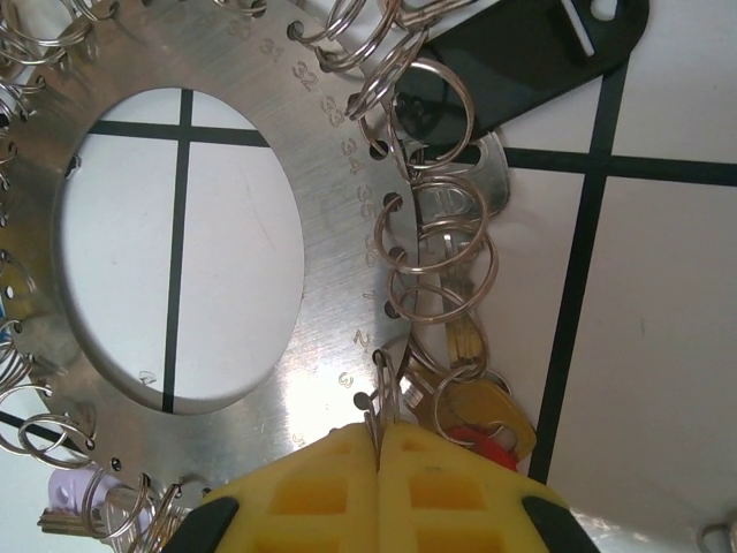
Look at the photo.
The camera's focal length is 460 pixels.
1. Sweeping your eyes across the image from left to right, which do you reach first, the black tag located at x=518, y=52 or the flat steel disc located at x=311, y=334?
the flat steel disc
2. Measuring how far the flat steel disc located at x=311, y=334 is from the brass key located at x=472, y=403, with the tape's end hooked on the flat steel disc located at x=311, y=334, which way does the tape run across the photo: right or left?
right
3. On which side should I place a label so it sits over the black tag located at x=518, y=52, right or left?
right
